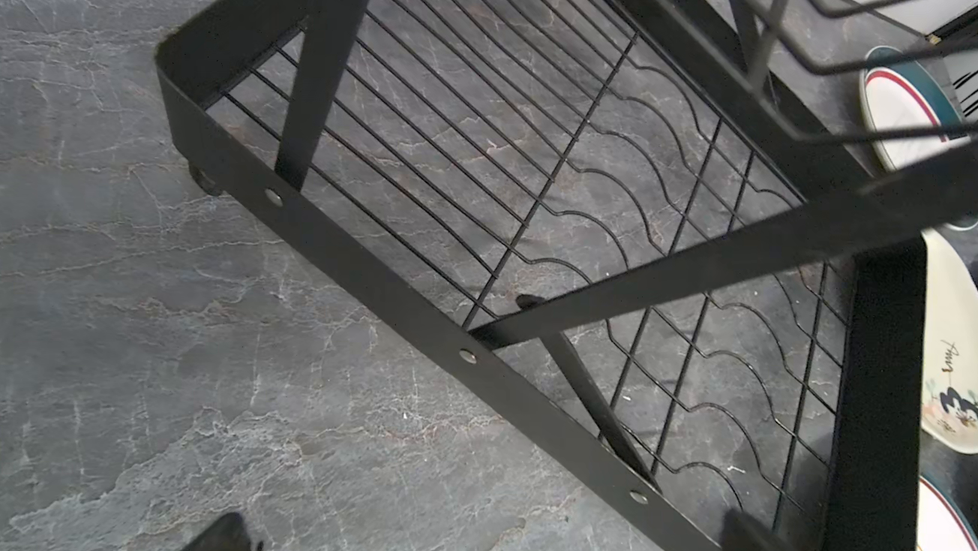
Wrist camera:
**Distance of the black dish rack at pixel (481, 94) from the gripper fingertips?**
I'd put it at 25.9 centimetres.

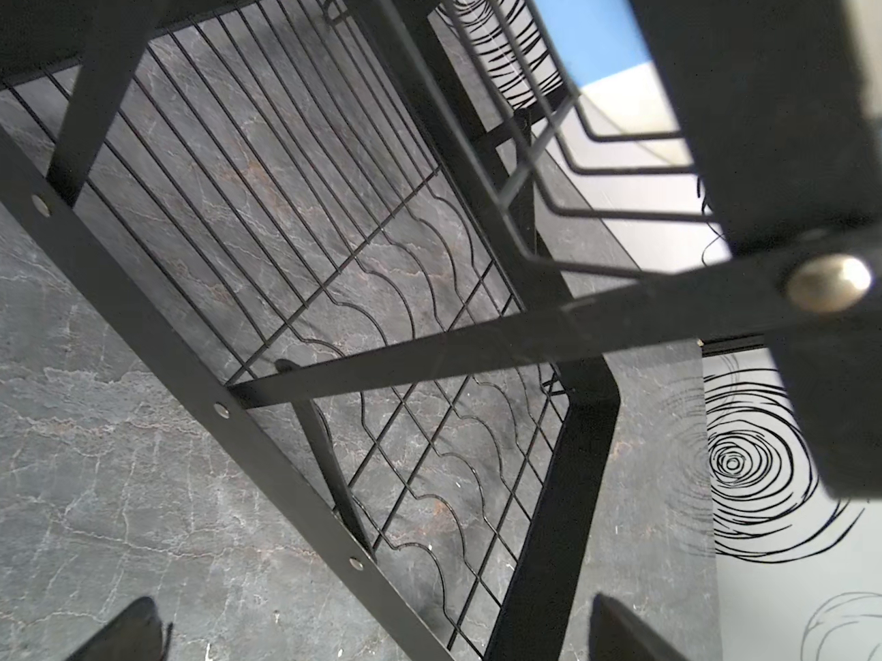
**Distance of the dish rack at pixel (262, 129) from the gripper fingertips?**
I'd put it at 28.5 centimetres.

